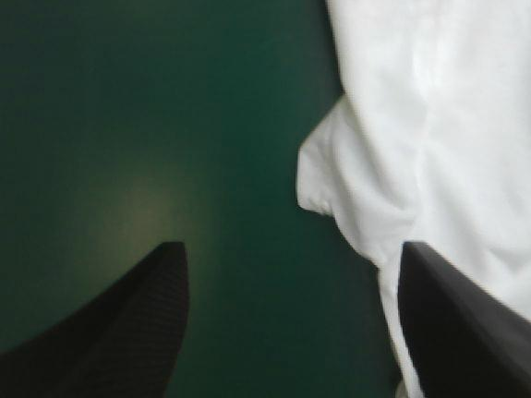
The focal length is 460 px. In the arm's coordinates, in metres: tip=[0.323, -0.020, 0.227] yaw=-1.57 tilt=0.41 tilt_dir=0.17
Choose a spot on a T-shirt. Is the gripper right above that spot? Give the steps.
T-shirt: at (452, 146)
Going straight down, the gripper lands at: (314, 217)
Gap right in the picture ~ 0.080 m
Gap up in the picture ~ 0.040 m
Picture right, in the arm's axes = (cos(yaw), sin(yaw)) = (cos(-1.57), sin(-1.57)) = (0.001, -1.000)
Picture up, in the arm's axes = (-sin(yaw), cos(yaw)) = (1.000, 0.001)
Move = gap right * picture right + gap up * picture up = 0.080 * (0.001, -1.000) + 0.040 * (1.000, 0.001) = (0.040, -0.080) m
New position = tip + move = (0.323, -0.020) + (0.040, -0.080) = (0.363, -0.100) m
Distance to move = sqrt(0.040**2 + (-0.080)**2) = 0.089 m
Lined up (within 0.02 m)? 0.089 >= 0.02, so no
